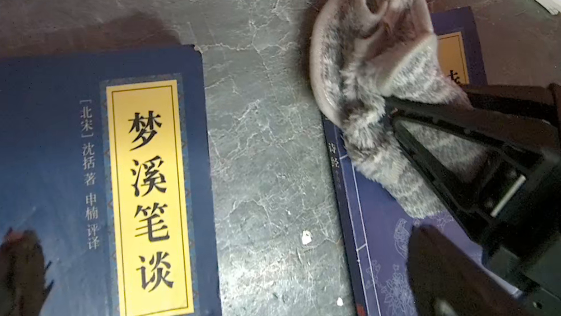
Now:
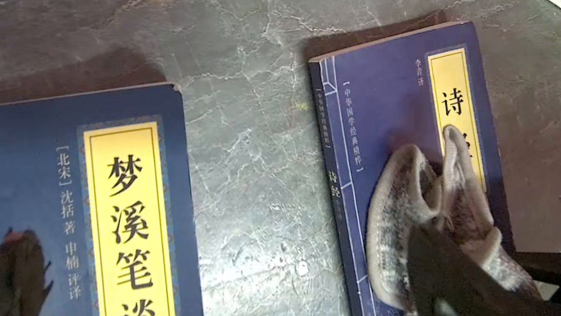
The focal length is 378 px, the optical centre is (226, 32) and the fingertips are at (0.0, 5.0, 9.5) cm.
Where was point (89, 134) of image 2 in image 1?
[112, 89]
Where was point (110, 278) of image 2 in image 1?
[128, 230]
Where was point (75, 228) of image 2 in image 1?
[95, 179]
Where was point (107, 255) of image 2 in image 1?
[126, 207]
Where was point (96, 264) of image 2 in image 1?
[115, 215]
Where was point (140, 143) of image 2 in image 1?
[160, 100]
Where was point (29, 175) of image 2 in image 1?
[51, 127]
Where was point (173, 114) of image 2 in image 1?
[193, 74]
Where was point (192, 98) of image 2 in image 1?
[206, 66]
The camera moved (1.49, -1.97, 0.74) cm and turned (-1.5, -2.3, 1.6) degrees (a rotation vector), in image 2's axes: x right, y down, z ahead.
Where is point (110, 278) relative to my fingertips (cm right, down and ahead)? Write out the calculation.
In image 1: (128, 230)
Lens distortion: small
Corrected for the turn = (128, 230) rotated by (1.5, 2.3, -1.6) degrees = (150, 218)
Shift in y = 218 - 278 = -60 px
Pixels from centre = 218 - 32 = 186 px
Depth = (focal length * move down - pixels from centre * move ahead) / shift = (378 * (-1.97) - 186 * 0.74) / (-60) = (-744.66 - 137.64) / (-60) = -882.3 / (-60) = 14.7 cm
Right of the camera: about -4.5 cm
Down from the camera: about 9.0 cm
From the fingertips = (right, down, depth) - fingertips = (-4.5, 9.0, 14.7) - (0.0, 5.0, 9.5) = (-4.5, 4.0, 5.2) cm
Between the fingers? no
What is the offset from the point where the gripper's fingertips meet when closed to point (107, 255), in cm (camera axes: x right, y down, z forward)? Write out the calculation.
In image 1: (126, 207)
Lens distortion: small
Corrected for the turn = (126, 207) rotated by (1.5, 2.3, -1.6) degrees = (148, 196)
Shift in y = 196 - 255 = -59 px
Pixels from centre = 196 - 32 = 164 px
Depth = (focal length * move down - pixels from centre * move ahead) / shift = (378 * (-1.97) - 164 * 0.74) / (-59) = (-744.66 - 121.36) / (-59) = -866.02 / (-59) = 14.7 cm
Right of the camera: about -4.6 cm
Down from the camera: about 8.1 cm
From the fingertips = (right, down, depth) - fingertips = (-4.6, 8.1, 14.7) - (0.0, 5.0, 9.5) = (-4.6, 3.1, 5.2) cm
Between the fingers? no
